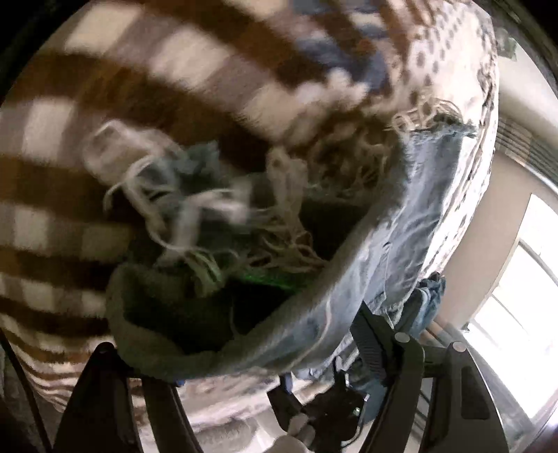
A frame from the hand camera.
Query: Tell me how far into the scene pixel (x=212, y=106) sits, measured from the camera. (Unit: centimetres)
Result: Estimated at 8.2 cm.
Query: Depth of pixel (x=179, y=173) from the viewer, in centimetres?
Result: 8.7 cm from the camera.
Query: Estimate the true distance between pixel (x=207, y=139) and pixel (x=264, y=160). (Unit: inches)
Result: Somewhere around 1.3 in.
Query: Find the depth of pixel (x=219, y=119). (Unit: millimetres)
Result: Pixel (x=219, y=119) sits about 87 mm away.
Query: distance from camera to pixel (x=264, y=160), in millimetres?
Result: Roughly 110 mm from the viewpoint.
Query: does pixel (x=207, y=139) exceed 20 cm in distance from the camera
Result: No.
